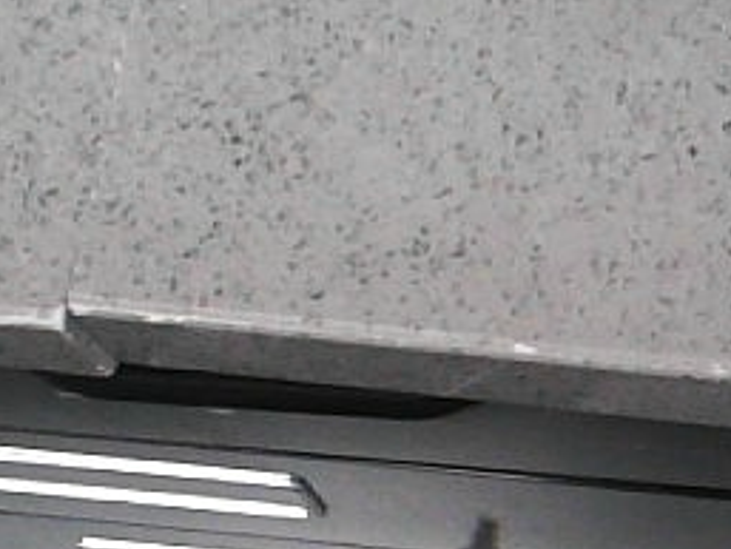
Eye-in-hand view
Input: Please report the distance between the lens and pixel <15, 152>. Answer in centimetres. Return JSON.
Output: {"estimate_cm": 31.2}
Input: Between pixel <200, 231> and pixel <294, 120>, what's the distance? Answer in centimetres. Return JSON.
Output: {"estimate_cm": 3.2}
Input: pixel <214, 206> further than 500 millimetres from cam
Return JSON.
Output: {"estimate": false}
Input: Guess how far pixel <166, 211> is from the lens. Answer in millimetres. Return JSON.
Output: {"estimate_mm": 303}
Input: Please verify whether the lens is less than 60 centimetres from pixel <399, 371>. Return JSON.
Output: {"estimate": true}
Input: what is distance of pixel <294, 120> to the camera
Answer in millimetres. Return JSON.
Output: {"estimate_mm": 308}
